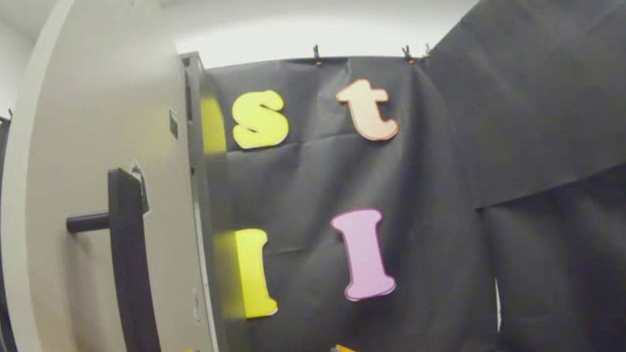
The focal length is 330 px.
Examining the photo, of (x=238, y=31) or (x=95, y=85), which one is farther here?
(x=238, y=31)

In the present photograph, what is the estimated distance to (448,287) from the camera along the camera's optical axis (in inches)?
36.98

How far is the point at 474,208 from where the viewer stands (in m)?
1.016

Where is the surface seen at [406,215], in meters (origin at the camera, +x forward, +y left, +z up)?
(1.012, -0.305, -0.136)

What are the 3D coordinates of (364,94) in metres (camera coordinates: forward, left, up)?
(1.180, -0.202, 0.354)

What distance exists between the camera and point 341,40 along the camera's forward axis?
4.362 feet

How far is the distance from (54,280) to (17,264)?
0.022m

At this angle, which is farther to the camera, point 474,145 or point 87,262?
point 474,145

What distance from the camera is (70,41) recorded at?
13.3 cm

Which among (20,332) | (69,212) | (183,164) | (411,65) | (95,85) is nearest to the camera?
(20,332)

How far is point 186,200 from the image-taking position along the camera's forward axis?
1.374 ft

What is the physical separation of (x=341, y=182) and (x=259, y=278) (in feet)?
1.436

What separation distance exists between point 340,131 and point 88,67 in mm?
1001

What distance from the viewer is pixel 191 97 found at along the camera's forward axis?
51.4cm

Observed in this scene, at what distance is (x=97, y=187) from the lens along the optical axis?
0.162 m

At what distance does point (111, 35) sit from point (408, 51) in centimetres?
129.5

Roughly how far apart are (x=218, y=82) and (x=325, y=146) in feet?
1.730

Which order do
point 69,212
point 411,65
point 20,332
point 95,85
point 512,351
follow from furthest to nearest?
point 411,65
point 512,351
point 95,85
point 69,212
point 20,332

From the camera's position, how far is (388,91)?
3.899 feet

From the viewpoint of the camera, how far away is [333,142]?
1.113 metres

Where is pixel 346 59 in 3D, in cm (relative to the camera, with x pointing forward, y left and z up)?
(127.1, -15.5, 55.3)

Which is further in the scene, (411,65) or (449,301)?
(411,65)

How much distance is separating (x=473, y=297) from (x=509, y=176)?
18.12 inches
